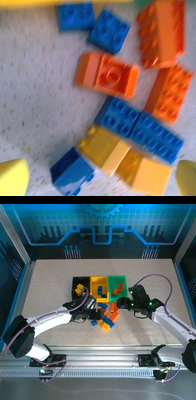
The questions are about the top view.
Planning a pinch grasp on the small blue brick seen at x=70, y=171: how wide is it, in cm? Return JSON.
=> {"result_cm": 3.1}
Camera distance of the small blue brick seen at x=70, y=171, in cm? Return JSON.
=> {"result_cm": 13.8}
